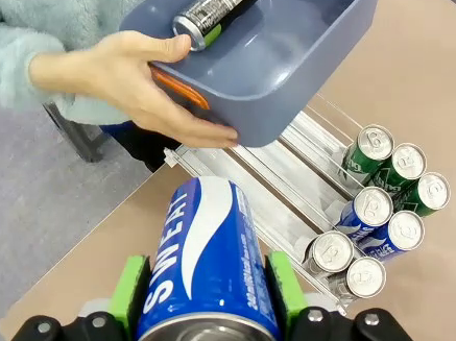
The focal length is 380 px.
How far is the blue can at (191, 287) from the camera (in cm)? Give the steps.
True size ≈ 4.1 cm
Edge pixels: (148, 287), (267, 287)
Apparent size = 267 - 148 = 119 px
Depth = focal length · true size / apparent size = 380 · 4.1 / 119 = 13.1 cm
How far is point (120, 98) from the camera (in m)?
0.357
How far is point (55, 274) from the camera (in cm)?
58.2
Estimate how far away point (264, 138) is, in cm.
38.4
